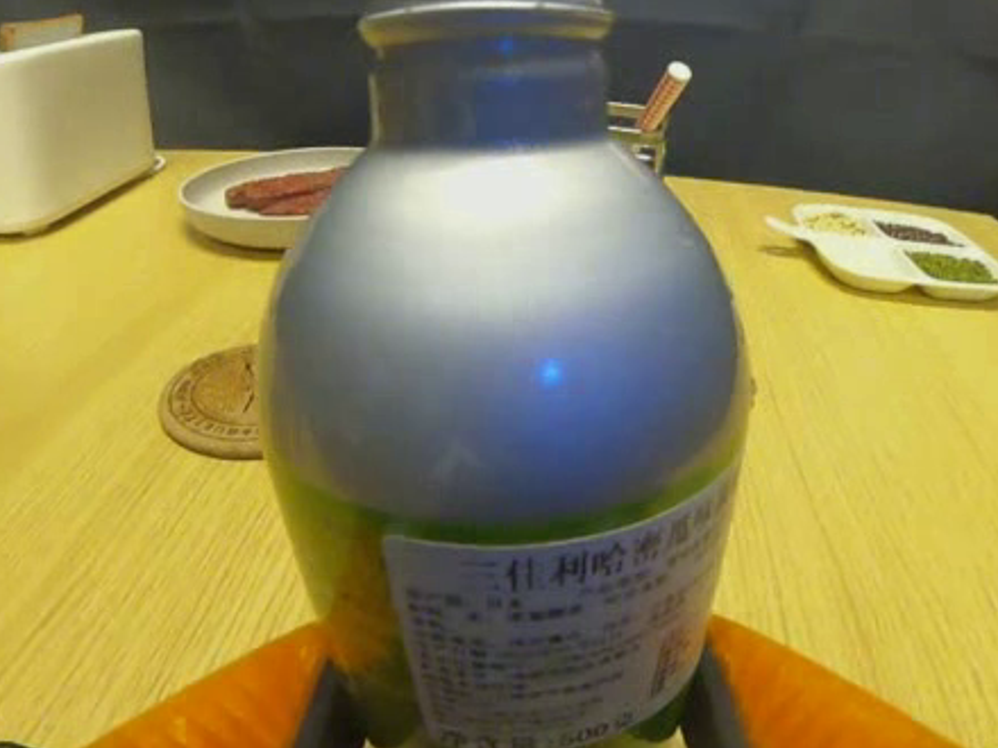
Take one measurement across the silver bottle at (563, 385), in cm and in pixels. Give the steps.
Physical size ≈ 5.7 cm
Endpoints: (262, 335), (745, 416)
Apparent size = sqrt((745 - 262)^2 + (416 - 335)^2) = 490 px
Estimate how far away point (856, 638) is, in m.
0.21
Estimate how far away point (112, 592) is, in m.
0.21
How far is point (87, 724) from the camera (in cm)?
16.1
